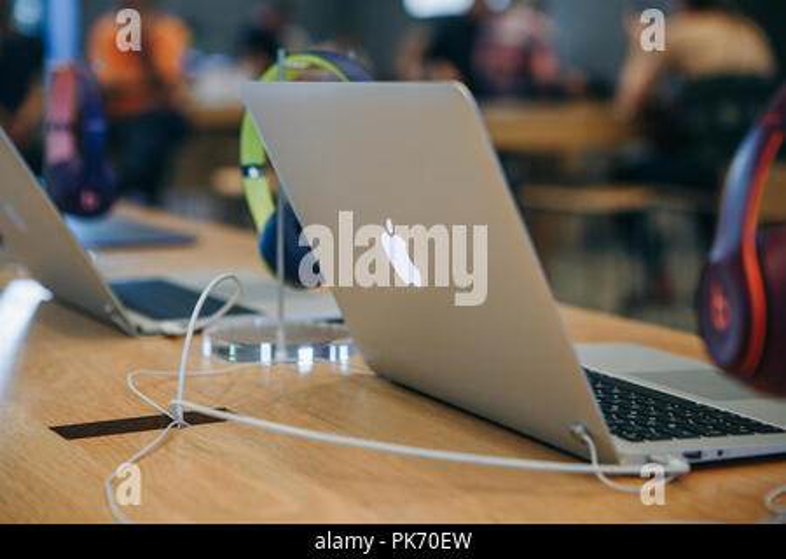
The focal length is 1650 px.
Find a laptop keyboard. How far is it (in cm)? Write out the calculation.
Location: (166, 299)
Opposite edges: (112, 290), (257, 313)
Apparent span = sqrt((257 - 112)^2 + (313 - 290)^2) = 147 px
Actual span: about 12.8 cm
Distance = focal length * actual span / apparent span = 1650 * 12.8 / 147 = 143.7 cm
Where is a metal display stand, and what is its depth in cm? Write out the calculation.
Location: (280, 329)
Opposite edges: (280, 49), (280, 360)
Apparent span = 360 - 49 = 311 px
Actual span: about 23.4 cm
Distance = focal length * actual span / apparent span = 1650 * 23.4 / 311 = 124.1 cm
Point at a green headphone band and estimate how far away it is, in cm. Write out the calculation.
Location: (254, 140)
Opposite edges: (247, 201), (325, 53)
Apparent span = sqrt((325 - 247)^2 + (201 - 53)^2) = 167 px
Actual span: about 13.5 cm
Distance = focal length * actual span / apparent span = 1650 * 13.5 / 167 = 133.4 cm
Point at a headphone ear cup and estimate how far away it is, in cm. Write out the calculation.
Location: (723, 315)
Opposite edges: (718, 262), (730, 372)
Apparent span = sqrt((730 - 718)^2 + (372 - 262)^2) = 111 px
Actual span: about 5.9 cm
Distance = focal length * actual span / apparent span = 1650 * 5.9 / 111 = 87.7 cm
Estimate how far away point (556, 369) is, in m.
0.936
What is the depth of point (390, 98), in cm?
96.8
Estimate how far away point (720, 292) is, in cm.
88.4
